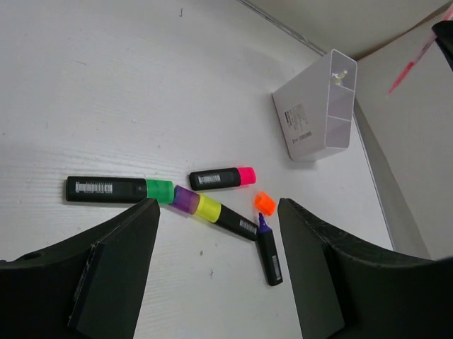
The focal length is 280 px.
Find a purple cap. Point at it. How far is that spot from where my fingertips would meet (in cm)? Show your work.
Where the fingertips would meet: at (217, 203), depth: about 14.9 cm
Purple cap: at (186, 200), depth: about 31.6 cm
Ahead = object depth - fingertip depth = 31.6 - 14.9 = 16.7 cm
Right of the fingertips: about -4.2 cm
Down from the fingertips: about 1.5 cm
Total distance = sqrt(ahead^2 + right^2 + down^2) = sqrt(16.7^2 + (-4.2)^2 + 1.5^2) = 17.3 cm
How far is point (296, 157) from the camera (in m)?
0.498
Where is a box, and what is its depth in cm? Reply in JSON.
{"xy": [315, 102], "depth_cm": 45.9}
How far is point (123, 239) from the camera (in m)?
0.100
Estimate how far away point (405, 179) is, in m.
0.742
